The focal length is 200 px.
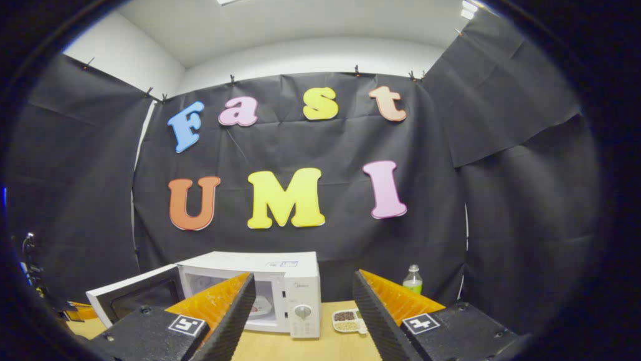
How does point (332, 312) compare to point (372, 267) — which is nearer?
point (332, 312)

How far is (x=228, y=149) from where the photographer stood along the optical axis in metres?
0.921

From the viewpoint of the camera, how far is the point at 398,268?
0.787 metres

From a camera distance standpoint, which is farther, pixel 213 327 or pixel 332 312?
pixel 332 312

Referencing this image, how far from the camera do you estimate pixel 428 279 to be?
0.768 metres

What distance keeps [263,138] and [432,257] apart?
1075 millimetres

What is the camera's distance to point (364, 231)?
2.674 ft

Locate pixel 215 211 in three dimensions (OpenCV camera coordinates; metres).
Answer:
(-0.484, 0.159, 0.817)

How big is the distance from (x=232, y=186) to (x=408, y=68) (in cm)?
146.5

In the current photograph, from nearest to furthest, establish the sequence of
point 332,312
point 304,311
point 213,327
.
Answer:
point 213,327, point 304,311, point 332,312

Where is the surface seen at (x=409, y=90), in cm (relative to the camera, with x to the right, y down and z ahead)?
(57.4, -64.0, 104.5)

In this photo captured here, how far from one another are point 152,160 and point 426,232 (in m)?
1.527

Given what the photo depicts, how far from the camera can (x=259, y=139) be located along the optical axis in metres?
0.947

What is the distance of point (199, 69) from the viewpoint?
1.603m

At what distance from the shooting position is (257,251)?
785mm

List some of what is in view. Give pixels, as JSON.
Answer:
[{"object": "microwave", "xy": [270, 292]}]

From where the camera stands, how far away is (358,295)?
4.84 inches

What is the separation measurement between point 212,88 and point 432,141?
1.358 meters
